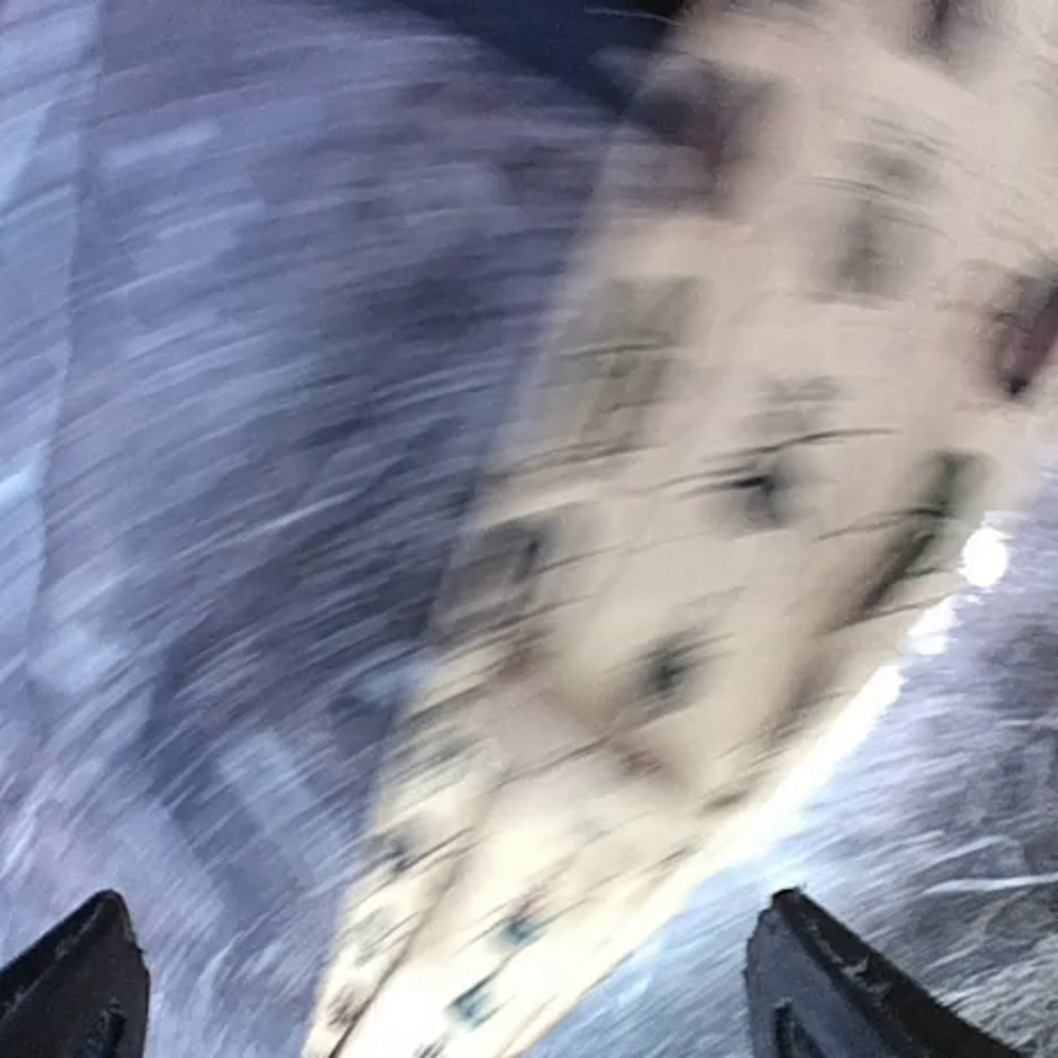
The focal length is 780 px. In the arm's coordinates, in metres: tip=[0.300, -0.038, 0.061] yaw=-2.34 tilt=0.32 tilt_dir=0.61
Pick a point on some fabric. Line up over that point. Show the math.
Fabric: pixel (833, 329)
Spot straight below the gripper: (533, 733)
Gap right in the image ~ 0.039 m
Gap up in the image ~ 0.076 m
Image right, in the arm's axes = (cos(yaw), sin(yaw)) = (cos(-2.34), sin(-2.34)) = (-0.696, -0.718)
Image up, in the arm's axes = (-sin(yaw), cos(yaw)) = (0.718, -0.696)
Move = gap right * image right + gap up * image up = 0.039 * (-0.696, -0.718) + 0.076 * (0.718, -0.696) = (0.027, -0.081) m
New position = tip + move = (0.300, -0.038) + (0.027, -0.081) = (0.327, -0.119) m
Length of the move = sqrt(0.027**2 + (-0.081)**2) = 0.085 m
Lined up before the move (within 0.02 m)? 0.085 >= 0.02, so no
